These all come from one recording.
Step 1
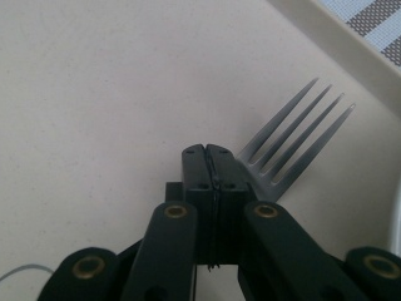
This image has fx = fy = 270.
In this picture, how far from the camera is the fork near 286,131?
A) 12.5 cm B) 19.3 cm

A

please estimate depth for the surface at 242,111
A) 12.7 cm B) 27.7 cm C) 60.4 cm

A

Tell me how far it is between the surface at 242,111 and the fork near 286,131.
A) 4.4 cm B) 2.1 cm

B

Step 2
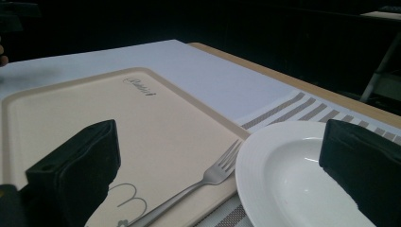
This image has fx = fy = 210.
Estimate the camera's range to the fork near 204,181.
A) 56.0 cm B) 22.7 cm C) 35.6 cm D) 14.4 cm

B

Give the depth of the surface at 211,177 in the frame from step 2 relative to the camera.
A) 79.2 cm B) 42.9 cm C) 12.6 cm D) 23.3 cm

D

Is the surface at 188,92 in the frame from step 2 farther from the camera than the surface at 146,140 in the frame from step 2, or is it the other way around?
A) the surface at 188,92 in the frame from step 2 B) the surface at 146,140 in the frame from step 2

A

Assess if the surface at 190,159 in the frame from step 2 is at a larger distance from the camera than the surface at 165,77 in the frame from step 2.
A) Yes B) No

B

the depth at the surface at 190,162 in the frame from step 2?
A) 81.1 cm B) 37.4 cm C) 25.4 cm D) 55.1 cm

C

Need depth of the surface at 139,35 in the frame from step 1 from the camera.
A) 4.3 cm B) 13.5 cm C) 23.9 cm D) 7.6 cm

B

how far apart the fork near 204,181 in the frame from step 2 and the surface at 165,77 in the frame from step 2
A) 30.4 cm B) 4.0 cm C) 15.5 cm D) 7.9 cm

A

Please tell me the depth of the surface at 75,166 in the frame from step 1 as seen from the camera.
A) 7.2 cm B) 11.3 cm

B

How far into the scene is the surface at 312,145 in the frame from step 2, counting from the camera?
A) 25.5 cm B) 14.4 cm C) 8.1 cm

A

